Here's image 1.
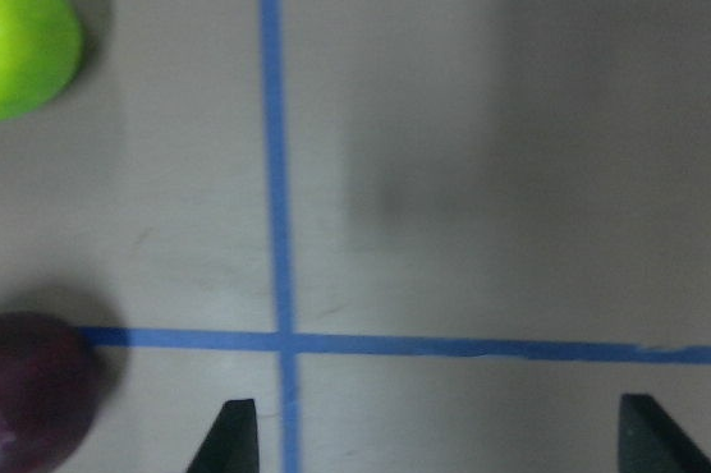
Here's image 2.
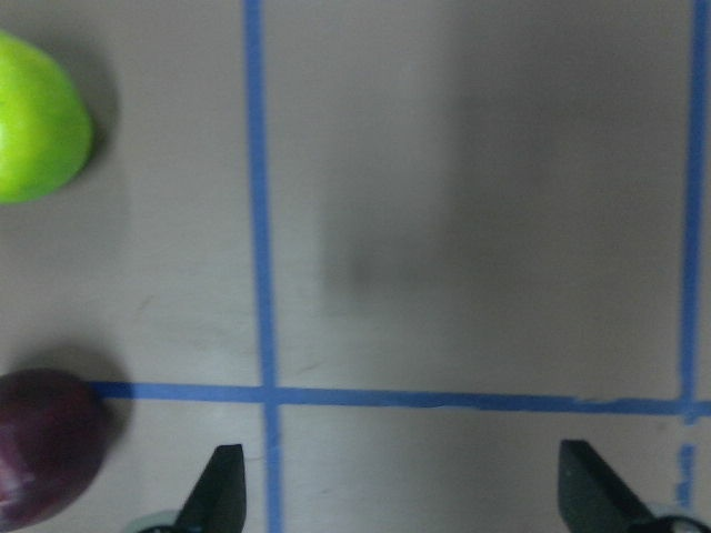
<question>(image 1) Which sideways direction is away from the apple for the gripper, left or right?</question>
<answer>right</answer>
